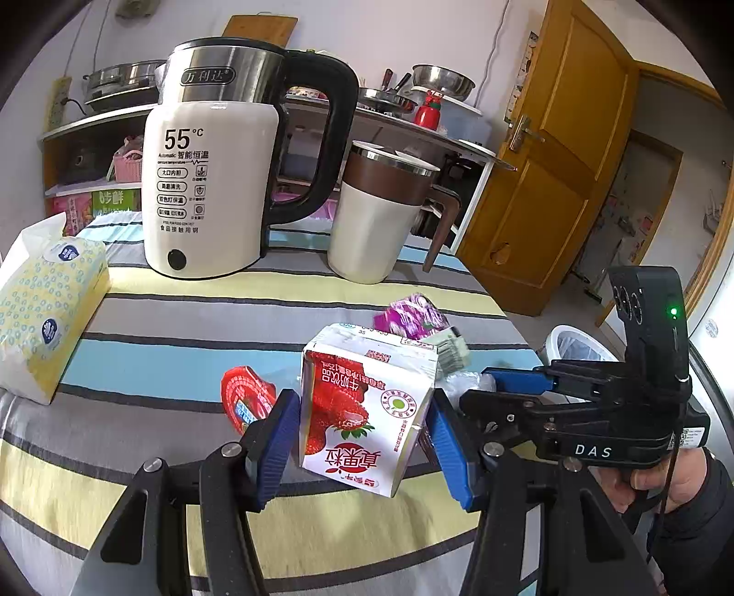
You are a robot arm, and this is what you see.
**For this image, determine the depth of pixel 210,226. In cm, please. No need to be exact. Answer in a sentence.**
The estimated depth of pixel 210,226 from the camera is 21 cm.

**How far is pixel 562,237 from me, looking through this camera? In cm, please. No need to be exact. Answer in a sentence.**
In camera coordinates, pixel 562,237 has a depth of 121 cm.

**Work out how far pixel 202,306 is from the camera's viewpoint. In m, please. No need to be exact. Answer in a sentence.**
Along the camera's viewing axis, pixel 202,306 is 0.21 m out.

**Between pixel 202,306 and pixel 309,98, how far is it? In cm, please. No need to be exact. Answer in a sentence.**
The actual distance between pixel 309,98 and pixel 202,306 is close to 74 cm.

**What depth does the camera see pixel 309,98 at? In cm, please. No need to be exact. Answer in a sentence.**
Pixel 309,98 has a depth from the camera of 61 cm.

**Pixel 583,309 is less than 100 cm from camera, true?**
No.

